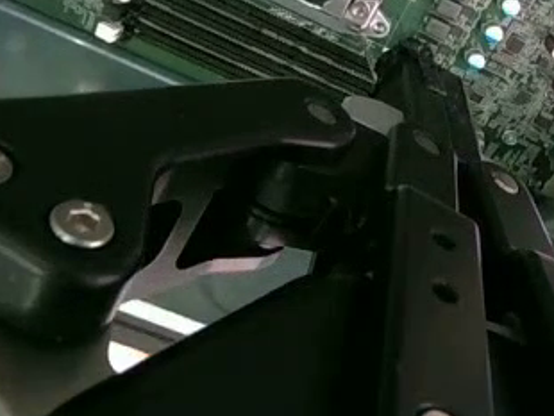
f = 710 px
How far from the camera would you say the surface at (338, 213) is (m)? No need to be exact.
0.12
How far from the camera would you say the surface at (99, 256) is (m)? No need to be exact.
0.08
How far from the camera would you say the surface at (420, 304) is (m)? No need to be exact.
0.08
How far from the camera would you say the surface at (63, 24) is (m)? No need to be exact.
0.33
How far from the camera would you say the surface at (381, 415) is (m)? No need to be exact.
0.07
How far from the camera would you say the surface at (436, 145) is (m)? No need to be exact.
0.12
